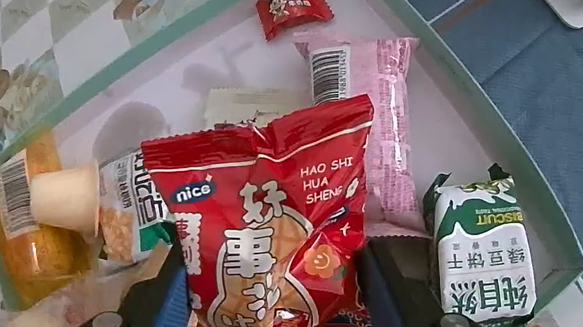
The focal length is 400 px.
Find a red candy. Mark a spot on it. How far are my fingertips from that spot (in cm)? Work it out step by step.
Where the fingertips would meet: at (277, 252), depth ≈ 12.9 cm
Red candy: at (294, 9), depth ≈ 22.5 cm
Forward = object depth − fingertip depth = 22.5 − 12.9 = 9.6 cm
Right of the fingertips ≈ 1.1 cm
Down from the fingertips ≈ -11.5 cm
Total distance = √(forward² + right² + down²) = √(9.6² + 1.1² + (-11.5)²) = 15.0 cm
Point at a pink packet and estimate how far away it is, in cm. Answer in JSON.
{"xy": [387, 107], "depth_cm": 16.8}
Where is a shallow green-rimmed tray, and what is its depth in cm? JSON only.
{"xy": [458, 93], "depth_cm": 18.7}
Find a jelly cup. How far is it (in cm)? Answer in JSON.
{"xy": [64, 197], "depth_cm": 18.8}
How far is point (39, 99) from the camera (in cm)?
27.6
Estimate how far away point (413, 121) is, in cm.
19.9
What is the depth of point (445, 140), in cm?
19.1
